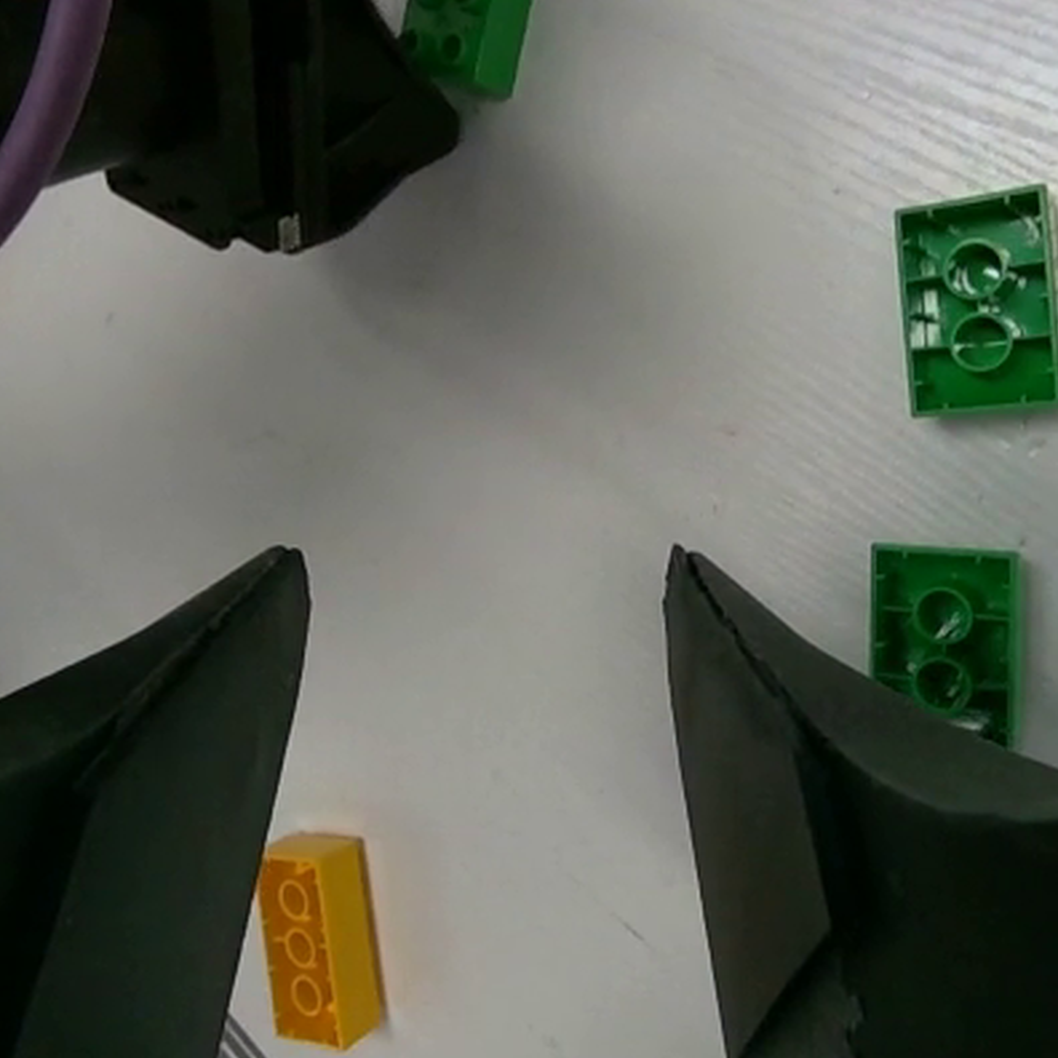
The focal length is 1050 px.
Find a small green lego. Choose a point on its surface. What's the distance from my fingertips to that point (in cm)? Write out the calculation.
Where the fingertips would meet: at (485, 573), depth ≈ 14.9 cm
Small green lego: at (466, 14), depth ≈ 30.2 cm
Ahead = object depth − fingertip depth = 30.2 − 14.9 = 15.3 cm
Right of the fingertips ≈ -1.2 cm
Down from the fingertips ≈ -14.5 cm
Total distance = √(ahead² + right² + down²) = √(15.3² + (-1.2)² + (-14.5)²) = 21.1 cm
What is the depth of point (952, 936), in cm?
5.4
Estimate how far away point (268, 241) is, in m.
0.254
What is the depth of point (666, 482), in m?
0.295
